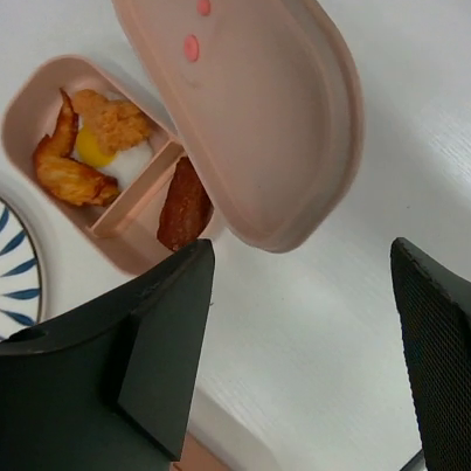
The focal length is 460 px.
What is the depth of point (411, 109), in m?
0.346
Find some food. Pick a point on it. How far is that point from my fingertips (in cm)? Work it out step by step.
Where the fingertips would meet: at (298, 250), depth ≈ 14.9 cm
Food: at (187, 208), depth ≈ 34.5 cm
Ahead = object depth - fingertip depth = 34.5 - 14.9 = 19.6 cm
Right of the fingertips ≈ -8.3 cm
Down from the fingertips ≈ -0.6 cm
Distance = √(ahead² + right² + down²) = √(19.6² + (-8.3)² + (-0.6)²) = 21.3 cm
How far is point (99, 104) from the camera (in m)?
0.347
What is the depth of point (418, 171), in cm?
34.2
